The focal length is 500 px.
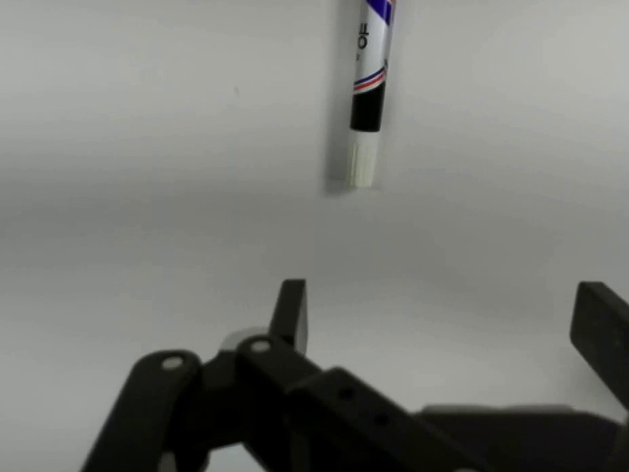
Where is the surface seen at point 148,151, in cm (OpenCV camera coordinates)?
(-8.9, -4.6, 27.8)

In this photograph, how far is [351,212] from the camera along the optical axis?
276 mm

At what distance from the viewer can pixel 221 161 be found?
275 mm

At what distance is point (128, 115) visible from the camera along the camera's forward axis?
27.2cm

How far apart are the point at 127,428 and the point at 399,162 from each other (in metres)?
0.20

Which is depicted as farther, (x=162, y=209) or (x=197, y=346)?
(x=197, y=346)

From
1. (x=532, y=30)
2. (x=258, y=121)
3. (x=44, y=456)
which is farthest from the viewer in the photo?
(x=44, y=456)

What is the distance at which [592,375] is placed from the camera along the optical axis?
0.967 ft

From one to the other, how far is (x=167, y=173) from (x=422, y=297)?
0.528 ft

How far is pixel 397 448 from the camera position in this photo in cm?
7.5

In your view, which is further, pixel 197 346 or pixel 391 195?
pixel 197 346

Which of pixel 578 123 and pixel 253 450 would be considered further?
pixel 578 123

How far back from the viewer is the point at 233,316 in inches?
12.26

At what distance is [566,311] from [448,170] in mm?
112

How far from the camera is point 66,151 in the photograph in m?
0.28

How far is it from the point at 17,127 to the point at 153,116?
0.08 meters

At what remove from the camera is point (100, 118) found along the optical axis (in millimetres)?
275

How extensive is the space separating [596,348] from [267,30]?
0.658ft

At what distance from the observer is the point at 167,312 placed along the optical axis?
316 millimetres

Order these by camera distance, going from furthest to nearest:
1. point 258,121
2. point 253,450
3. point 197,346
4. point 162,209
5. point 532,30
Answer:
point 197,346
point 162,209
point 258,121
point 532,30
point 253,450

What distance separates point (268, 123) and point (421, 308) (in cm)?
13.7

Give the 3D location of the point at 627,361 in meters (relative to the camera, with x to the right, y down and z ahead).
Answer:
(0.082, 0.033, 0.124)

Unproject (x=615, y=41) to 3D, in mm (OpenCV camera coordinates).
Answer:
(142, -92, 226)
